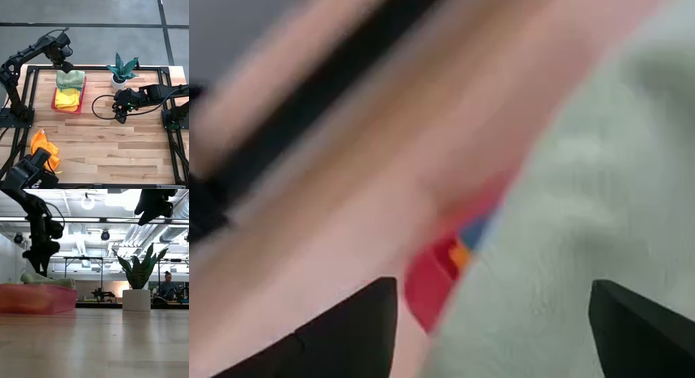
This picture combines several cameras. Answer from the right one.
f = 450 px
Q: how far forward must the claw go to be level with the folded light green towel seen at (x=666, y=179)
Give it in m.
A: About 0.106 m.
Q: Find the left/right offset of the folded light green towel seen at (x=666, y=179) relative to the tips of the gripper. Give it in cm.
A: 8.5 cm to the right.
